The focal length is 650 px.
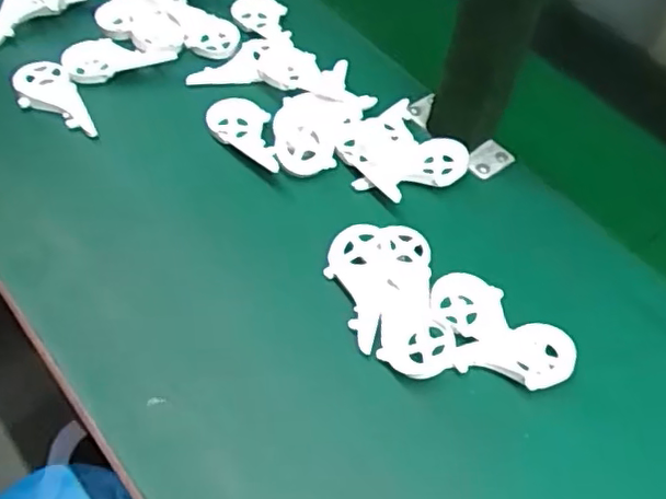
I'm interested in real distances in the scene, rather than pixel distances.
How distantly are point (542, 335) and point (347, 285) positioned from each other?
139 millimetres

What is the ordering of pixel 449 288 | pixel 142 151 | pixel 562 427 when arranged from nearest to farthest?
pixel 562 427 → pixel 449 288 → pixel 142 151

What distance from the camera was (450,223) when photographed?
0.50m

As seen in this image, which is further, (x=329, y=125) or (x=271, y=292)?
(x=329, y=125)

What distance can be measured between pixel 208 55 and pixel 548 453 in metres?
0.43

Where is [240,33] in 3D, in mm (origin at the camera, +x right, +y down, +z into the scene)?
(-85, -199, 607)

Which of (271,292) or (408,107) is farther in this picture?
(408,107)

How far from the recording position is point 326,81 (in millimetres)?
567

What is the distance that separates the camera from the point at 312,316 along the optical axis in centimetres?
45.1

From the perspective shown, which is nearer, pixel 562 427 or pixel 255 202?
pixel 562 427

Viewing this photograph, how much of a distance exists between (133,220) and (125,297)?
0.07 metres

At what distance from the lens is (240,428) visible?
0.41m

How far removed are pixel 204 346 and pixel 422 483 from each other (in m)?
0.17

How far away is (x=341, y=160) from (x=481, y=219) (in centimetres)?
12.2

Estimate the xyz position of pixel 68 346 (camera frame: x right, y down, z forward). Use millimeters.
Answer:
(-170, 62, 424)

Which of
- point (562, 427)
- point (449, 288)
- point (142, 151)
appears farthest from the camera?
point (142, 151)

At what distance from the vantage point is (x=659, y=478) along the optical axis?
1.345 ft

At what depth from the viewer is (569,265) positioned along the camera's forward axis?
18.47 inches

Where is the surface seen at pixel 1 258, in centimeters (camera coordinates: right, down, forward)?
(-23.0, 0.7, 45.9)

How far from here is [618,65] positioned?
128.9 centimetres

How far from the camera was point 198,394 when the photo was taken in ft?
1.36

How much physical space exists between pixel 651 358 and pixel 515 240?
0.408 feet

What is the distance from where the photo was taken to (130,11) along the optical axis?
0.61 m
